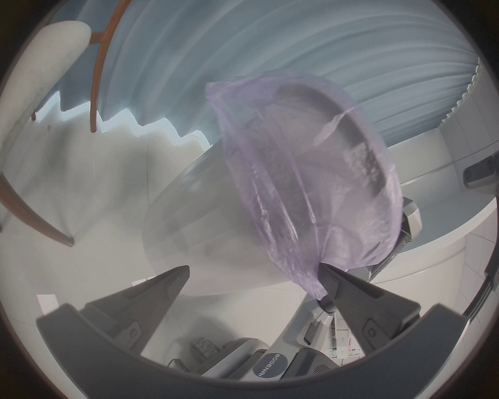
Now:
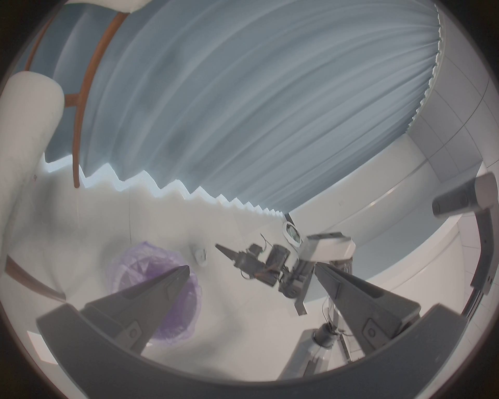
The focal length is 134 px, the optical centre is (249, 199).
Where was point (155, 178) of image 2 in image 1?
[176, 126]
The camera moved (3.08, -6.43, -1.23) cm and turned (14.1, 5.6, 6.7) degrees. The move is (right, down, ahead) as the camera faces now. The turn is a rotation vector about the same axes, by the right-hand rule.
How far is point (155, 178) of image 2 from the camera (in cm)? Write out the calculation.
Same point in image 1: (176, 126)
Lens distortion: too large to triangulate
Depth by eye ~ 60.9 cm
